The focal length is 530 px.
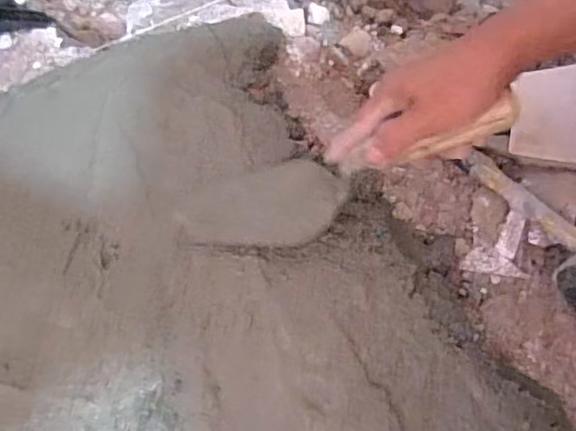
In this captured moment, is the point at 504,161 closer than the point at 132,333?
No

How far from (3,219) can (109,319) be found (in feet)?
0.476

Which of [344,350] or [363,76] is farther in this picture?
[363,76]

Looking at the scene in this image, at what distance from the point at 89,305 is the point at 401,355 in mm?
258

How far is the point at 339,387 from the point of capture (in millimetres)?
412

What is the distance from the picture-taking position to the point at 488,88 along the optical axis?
1.176ft

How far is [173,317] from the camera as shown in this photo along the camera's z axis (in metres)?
0.443

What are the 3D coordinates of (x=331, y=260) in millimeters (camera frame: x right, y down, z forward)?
(37, 39, 464)

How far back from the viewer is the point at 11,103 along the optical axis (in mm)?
547

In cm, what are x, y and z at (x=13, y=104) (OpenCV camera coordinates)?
(-28.1, -11.4, 54.7)

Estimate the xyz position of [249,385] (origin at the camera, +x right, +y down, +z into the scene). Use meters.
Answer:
(-0.029, 0.130, 0.415)

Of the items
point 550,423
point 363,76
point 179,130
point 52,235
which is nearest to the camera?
point 550,423

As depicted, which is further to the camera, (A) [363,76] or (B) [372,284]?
(A) [363,76]

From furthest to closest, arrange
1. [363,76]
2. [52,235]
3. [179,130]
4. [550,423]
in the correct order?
[363,76] → [179,130] → [52,235] → [550,423]

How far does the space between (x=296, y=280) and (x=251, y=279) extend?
39mm

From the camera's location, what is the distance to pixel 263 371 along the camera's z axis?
1.373ft

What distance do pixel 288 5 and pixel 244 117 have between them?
0.660 feet

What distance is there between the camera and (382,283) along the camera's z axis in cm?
45.1

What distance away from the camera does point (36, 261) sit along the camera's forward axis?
46.8 cm

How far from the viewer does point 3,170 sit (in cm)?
50.6

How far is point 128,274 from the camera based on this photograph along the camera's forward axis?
1.510ft

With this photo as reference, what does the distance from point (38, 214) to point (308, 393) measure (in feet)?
0.946

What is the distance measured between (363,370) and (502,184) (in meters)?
0.220
